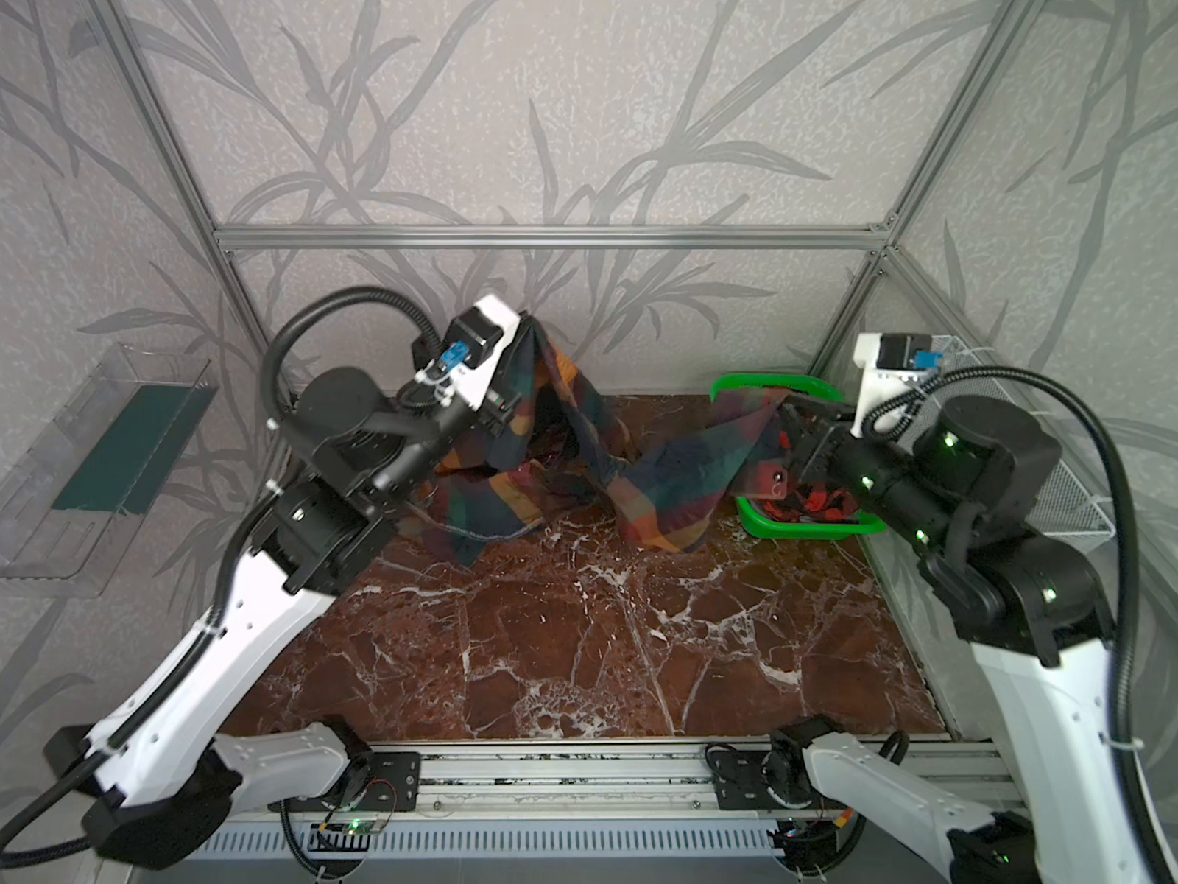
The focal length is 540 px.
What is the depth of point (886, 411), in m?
0.453
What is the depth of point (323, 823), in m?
0.712
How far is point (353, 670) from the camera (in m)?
0.862
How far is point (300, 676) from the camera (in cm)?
85.5
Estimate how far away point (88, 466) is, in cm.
70.3
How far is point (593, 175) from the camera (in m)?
0.915
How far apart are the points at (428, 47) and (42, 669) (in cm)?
95.4
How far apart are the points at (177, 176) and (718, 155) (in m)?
0.873
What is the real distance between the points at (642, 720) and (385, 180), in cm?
95.7
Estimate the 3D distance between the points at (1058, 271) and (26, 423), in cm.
127.6
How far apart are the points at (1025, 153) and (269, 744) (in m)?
1.187
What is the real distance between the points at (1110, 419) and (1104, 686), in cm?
45.2
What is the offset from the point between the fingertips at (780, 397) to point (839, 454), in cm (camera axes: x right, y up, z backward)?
1.0, -5.9, 9.2
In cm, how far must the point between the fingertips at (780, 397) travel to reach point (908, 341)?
14.4
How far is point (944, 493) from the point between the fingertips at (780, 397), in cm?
20.1
